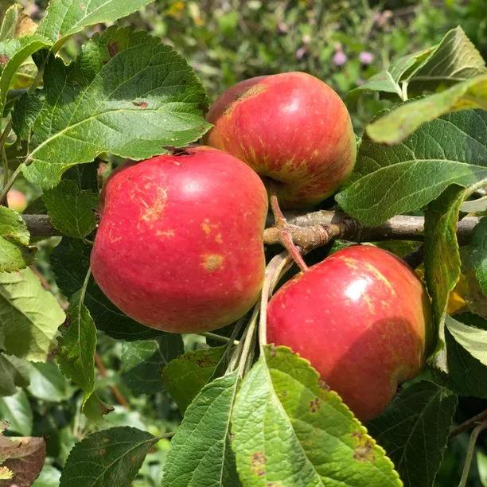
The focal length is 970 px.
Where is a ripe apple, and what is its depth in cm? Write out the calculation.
Location: (181, 240)
Edges: (153, 326), (213, 149)
Apparent size = √((213 − 153)² + (326 − 149)²) = 187 px
Actual size ≈ 7.2 cm
Distance = focal length × actual size / apparent size = 970 × 7.2 / 187 = 37.3 cm
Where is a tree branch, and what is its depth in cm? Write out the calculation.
Location: (318, 229)
Edges: (25, 223), (471, 229)
Apparent size = √((471 − 25)² + (229 − 223)²) = 446 px
Actual size ≈ 19.2 cm
Distance = focal length × actual size / apparent size = 970 × 19.2 / 446 = 41.8 cm
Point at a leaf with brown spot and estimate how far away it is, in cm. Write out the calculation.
Location: (192, 373)
Edges: (169, 393), (224, 347)
Apparent size = √((224 − 169)² + (393 − 347)²) = 72 px
Actual size ≈ 3.0 cm
Distance = focal length × actual size / apparent size = 970 × 3.0 / 72 = 40.4 cm
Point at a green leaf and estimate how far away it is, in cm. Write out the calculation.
Location: (111, 104)
Edges: (21, 136), (195, 75)
Apparent size = √((195 − 21)² + (136 − 75)²) = 184 px
Actual size ≈ 7.6 cm
Distance = focal length × actual size / apparent size = 970 × 7.6 / 184 = 40.1 cm
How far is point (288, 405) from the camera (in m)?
0.357
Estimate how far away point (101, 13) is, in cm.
39.5
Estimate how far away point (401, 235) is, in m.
0.423
